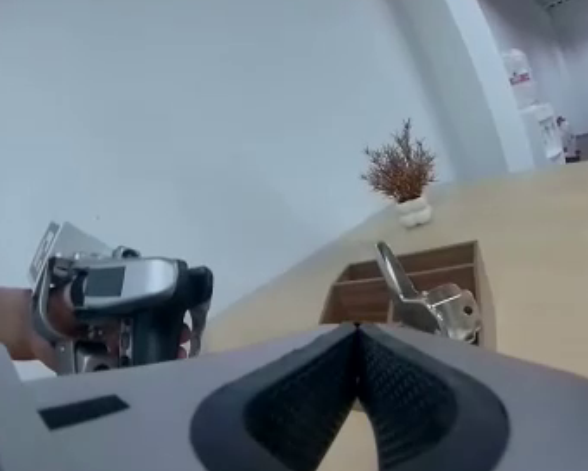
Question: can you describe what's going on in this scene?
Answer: a gripper with dark ridged fingers is pointed over a light wooden surface, where a wooden box with dividers has a shiny metal object at it. a potted dried plant sits further back near a pale wall, and on the left a hand is holding a grey and black device. a water dispenser shows in the background at the top right.

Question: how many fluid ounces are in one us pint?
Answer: 16 fluid ounces

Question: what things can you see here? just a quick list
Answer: gripper fingers, wooden box, metal object, dried plant in a pot, hand with a device, water dispenser

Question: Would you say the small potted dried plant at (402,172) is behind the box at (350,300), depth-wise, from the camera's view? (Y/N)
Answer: Y

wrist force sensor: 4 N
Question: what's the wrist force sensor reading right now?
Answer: 4 N

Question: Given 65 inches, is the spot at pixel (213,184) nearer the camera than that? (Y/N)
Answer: Y

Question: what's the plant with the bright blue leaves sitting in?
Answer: the plant is actually reddish brown, not blue, and it's in a small white pot.

